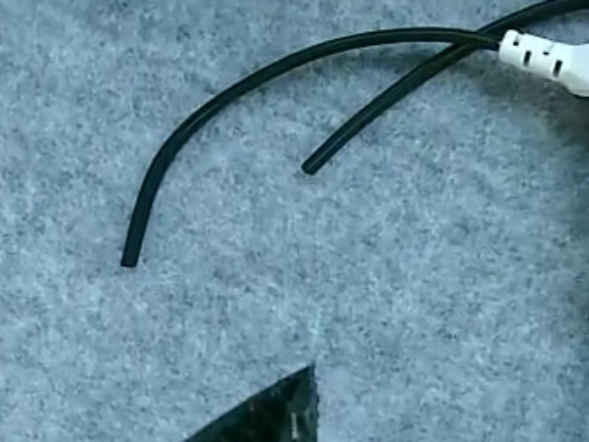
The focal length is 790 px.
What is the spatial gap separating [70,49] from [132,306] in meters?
0.073

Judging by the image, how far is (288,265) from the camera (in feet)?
0.701

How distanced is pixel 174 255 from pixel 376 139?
0.064 meters

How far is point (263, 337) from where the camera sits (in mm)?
216

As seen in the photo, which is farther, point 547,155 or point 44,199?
point 44,199

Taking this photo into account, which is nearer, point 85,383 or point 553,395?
point 553,395

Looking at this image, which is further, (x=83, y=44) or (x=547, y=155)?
(x=83, y=44)

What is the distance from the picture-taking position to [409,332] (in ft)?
0.672

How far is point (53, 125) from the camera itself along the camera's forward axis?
232mm

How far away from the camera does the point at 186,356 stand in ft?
0.728

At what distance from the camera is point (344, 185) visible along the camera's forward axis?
0.209 metres

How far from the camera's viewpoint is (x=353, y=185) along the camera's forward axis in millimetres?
209

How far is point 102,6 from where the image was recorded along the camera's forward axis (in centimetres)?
22.7

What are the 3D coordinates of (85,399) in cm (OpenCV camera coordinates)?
(-6.0, 5.1, 23.1)

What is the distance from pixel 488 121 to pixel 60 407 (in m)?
0.145

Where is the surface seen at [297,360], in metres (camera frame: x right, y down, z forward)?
(0.001, 0.038, 0.213)

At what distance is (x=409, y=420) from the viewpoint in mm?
205

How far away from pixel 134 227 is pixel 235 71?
0.051 metres

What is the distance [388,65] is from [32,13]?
10.2cm

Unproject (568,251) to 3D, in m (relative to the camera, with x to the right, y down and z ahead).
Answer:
(0.069, 0.008, 0.194)

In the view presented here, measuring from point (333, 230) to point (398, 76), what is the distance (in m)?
0.043
